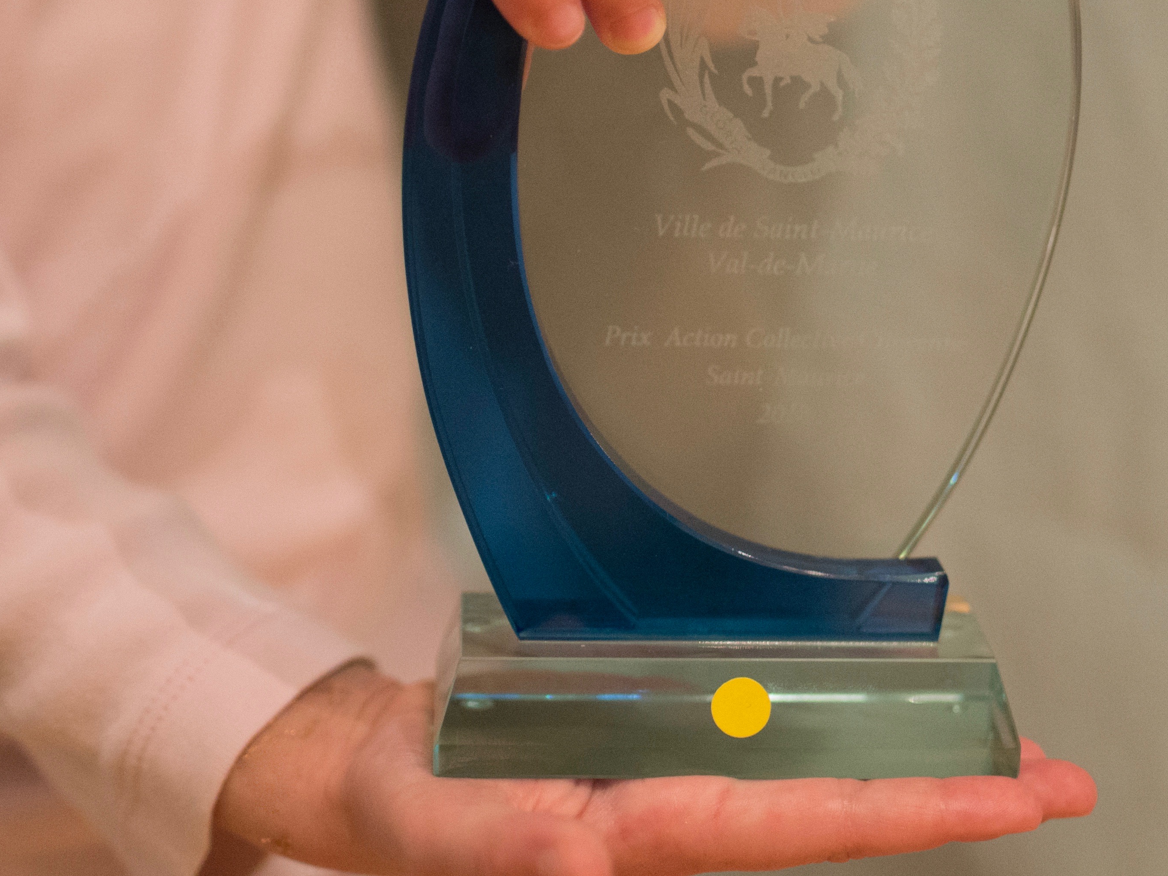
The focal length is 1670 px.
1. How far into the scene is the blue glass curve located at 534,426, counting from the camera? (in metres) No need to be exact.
The camera is 0.28 m from the blue glass curve located at 534,426.
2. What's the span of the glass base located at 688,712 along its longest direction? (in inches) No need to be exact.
About 4 in, I think.
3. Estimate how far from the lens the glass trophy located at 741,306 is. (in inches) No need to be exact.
Roughly 11 in from the viewpoint.
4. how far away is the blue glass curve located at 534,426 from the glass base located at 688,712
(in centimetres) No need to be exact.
The distance is about 5 cm.
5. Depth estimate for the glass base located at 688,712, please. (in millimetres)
Around 262 mm.
